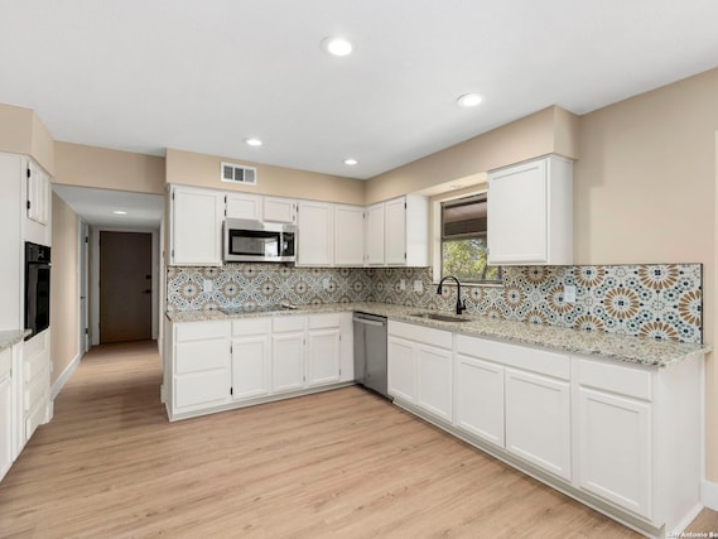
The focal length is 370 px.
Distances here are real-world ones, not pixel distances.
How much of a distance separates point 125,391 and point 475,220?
418cm

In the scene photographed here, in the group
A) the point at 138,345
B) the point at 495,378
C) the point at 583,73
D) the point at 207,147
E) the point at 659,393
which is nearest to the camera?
the point at 659,393

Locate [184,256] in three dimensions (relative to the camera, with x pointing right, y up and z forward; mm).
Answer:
(-1661, 122, 3628)

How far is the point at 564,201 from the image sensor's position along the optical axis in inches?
104

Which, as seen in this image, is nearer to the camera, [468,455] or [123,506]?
[123,506]

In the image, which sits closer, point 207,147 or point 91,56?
point 91,56

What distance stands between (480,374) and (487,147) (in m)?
1.79

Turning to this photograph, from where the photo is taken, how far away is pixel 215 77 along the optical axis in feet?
7.36

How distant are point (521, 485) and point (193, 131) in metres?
3.50

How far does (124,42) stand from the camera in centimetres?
190

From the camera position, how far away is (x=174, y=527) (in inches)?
76.5

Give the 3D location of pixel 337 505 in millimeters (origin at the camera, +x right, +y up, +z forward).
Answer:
(-118, -1325, 2101)

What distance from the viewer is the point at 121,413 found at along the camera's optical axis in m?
3.53

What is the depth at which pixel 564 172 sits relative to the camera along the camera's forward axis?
8.69 feet

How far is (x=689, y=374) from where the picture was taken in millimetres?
1939

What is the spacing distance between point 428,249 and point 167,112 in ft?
8.96

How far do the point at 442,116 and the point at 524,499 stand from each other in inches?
101

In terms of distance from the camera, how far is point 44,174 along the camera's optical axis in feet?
10.3

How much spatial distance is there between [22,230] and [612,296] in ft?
13.4

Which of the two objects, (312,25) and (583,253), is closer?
(312,25)

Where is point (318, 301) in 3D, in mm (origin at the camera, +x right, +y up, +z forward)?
(-499, -393, 4691)

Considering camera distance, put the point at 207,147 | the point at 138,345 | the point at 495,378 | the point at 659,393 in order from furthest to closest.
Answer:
the point at 138,345 → the point at 207,147 → the point at 495,378 → the point at 659,393

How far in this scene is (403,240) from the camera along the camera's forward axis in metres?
4.04
